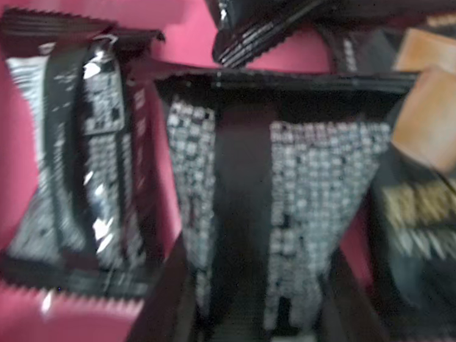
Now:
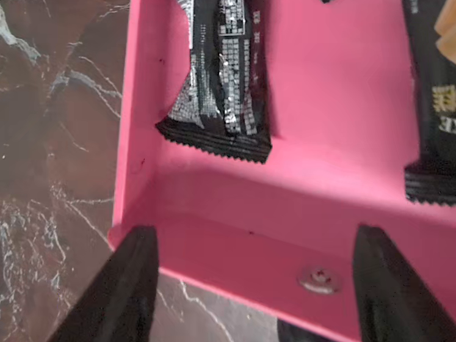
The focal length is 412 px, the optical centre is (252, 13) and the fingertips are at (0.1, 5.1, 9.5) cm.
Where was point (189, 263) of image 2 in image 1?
out of view
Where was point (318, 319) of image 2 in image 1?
out of view
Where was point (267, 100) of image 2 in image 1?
[159, 208]
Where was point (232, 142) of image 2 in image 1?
[111, 280]
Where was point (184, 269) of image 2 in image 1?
out of view
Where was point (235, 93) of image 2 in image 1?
[112, 214]
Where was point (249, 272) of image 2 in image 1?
out of view
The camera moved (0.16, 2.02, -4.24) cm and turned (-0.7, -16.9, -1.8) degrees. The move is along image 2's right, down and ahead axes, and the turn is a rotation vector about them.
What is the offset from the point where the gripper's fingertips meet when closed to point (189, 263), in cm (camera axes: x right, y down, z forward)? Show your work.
In image 1: out of view, so can't triangulate
Depth by eye ≈ 15.5 cm
Right of the camera ≈ -2.4 cm
Down from the camera ≈ 8.8 cm
Offset = (right, down, depth) - fingertips = (-2.4, 8.8, 15.5) - (0.1, 5.1, 9.5) = (-2.5, 3.7, 6.0) cm
Would closing now pinch that exact spot? no
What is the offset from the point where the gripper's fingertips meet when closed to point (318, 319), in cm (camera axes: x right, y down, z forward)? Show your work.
In image 1: out of view, so can't triangulate
Depth by eye ≈ 13.0 cm
Right of the camera ≈ 2.1 cm
Down from the camera ≈ 9.0 cm
Offset = (right, down, depth) - fingertips = (2.1, 9.0, 13.0) - (0.1, 5.1, 9.5) = (2.0, 3.9, 3.5) cm
Would closing now pinch that exact spot? no
